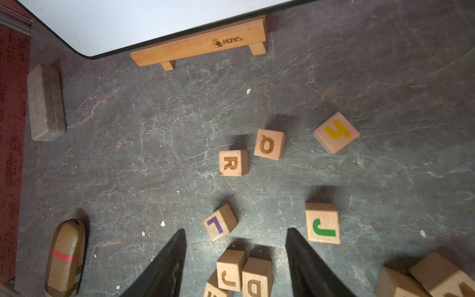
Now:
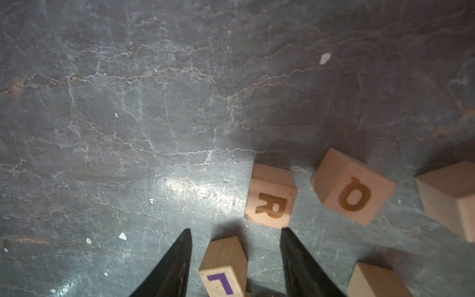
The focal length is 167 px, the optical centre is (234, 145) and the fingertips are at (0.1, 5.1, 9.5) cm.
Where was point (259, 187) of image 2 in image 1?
[223, 154]
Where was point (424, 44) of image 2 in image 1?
[287, 72]
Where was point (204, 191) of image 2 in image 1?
[205, 177]
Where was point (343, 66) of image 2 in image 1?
[257, 92]
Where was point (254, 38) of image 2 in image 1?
[217, 92]
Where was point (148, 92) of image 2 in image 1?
[175, 130]
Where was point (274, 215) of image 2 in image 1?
[233, 168]
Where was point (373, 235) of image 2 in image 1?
[307, 179]
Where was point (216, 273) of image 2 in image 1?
[211, 218]
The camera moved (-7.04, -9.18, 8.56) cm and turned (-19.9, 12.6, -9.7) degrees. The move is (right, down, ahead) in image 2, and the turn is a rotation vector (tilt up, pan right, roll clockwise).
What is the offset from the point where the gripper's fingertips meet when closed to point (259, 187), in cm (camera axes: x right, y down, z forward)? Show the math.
Same point in image 1: (223, 154)
Lens distortion: small
Without the rotation = (223, 154) rotated by (19.9, -12.6, 9.7) degrees = (187, 88)
Parallax in y = 88 - 187 = -99 px
Pixels from centre = 88 - 145 = -57 px
Depth = (focal length * move down - pixels from centre * move ahead) / parallax = (167 * (-9.18) - (-57) * 8.56) / (-99) = (-1533.06 - (-487.92)) / (-99) = -1045.14 / (-99) = 10.6 cm
Right of the camera = (x - centre x) * depth / focal length = (259 - 234) * 10.6 / 167 = 1.6 cm
Down from the camera = (y - centre y) * depth / focal length = (187 - 145) * 10.6 / 167 = 2.7 cm
Offset = (right, down, depth) - fingertips = (1.6, 2.7, 10.6) - (0.1, 5.1, 9.5) = (1.5, -2.4, 1.1) cm
Between the fingers? no
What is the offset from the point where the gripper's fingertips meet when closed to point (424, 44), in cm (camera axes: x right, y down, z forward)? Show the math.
Same point in image 1: (287, 72)
Lens distortion: small
Without the rotation = (287, 72) rotated by (19.9, -12.6, 9.7) degrees = (275, 4)
Parallax in x = 275 - 424 = -149 px
Pixels from centre = 275 - 234 = 41 px
Depth = (focal length * move right - pixels from centre * move ahead) / parallax = (167 * (-7.04) - 41 * 8.56) / (-149) = (-1175.68 - 350.96) / (-149) = -1526.64 / (-149) = 10.2 cm
Right of the camera: about 11.7 cm
Down from the camera: about -5.7 cm
Offset = (right, down, depth) - fingertips = (11.7, -5.7, 10.2) - (0.1, 5.1, 9.5) = (11.6, -10.8, 0.7) cm
Between the fingers? no
